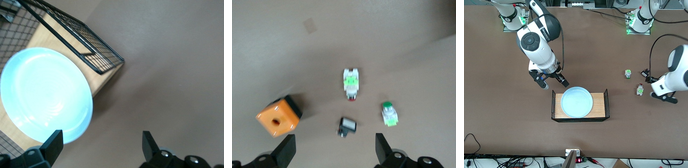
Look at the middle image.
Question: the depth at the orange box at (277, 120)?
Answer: Approx. 35.9 centimetres

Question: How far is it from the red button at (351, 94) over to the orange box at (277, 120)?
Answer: Approx. 20.8 centimetres

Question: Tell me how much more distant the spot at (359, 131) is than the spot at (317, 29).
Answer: Approx. 11.5 centimetres

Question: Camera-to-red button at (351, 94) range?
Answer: Approx. 35.2 centimetres

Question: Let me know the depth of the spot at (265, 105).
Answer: Approx. 40.4 centimetres

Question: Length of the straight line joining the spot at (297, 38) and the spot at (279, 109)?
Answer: Approx. 17.7 centimetres

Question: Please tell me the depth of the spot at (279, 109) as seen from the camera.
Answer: Approx. 33.0 centimetres

